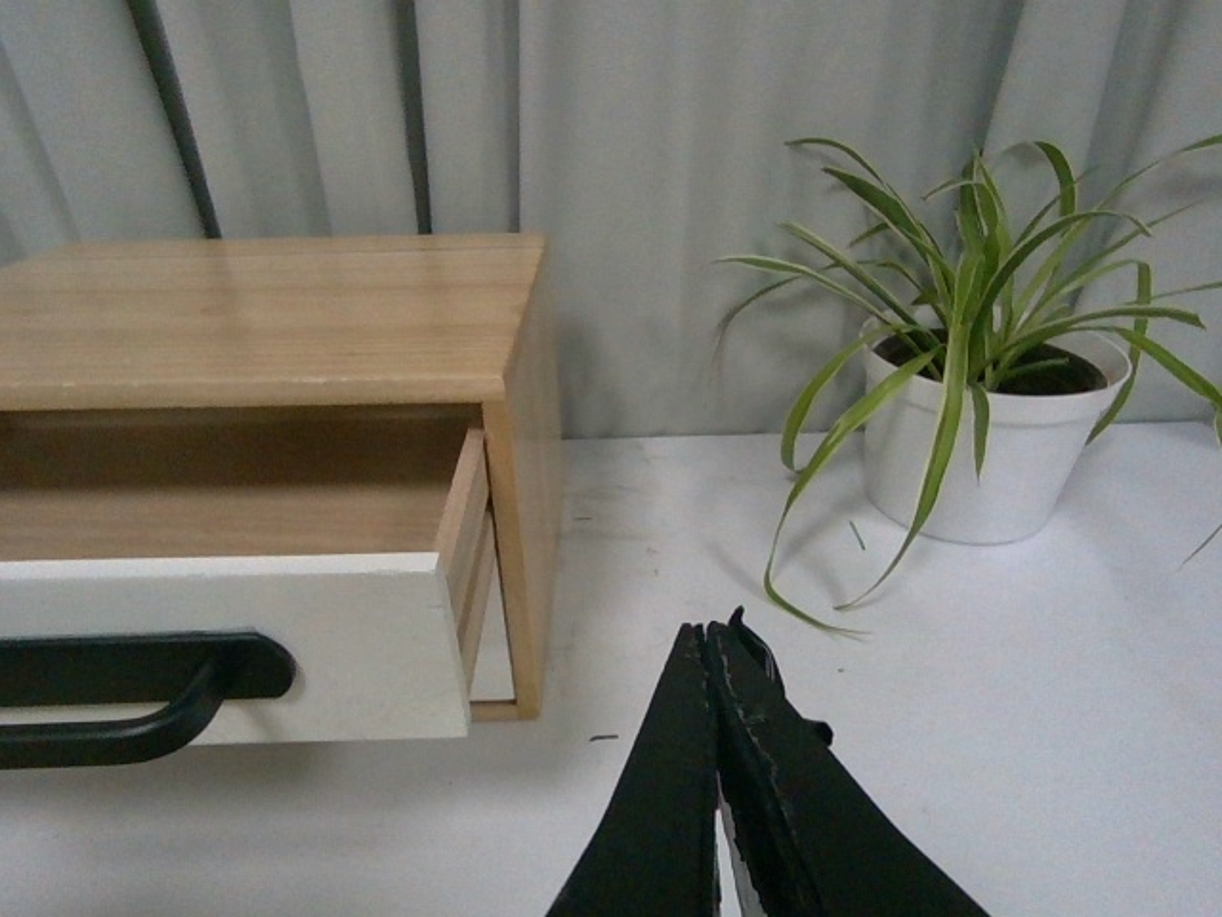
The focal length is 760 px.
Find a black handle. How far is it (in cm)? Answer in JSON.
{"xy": [218, 667], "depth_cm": 23.9}
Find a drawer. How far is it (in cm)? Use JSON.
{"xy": [329, 530], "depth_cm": 36.3}
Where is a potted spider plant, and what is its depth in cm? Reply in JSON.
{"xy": [936, 415], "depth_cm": 51.1}
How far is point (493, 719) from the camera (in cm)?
42.7
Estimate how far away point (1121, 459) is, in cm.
66.7
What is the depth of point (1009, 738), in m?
0.417
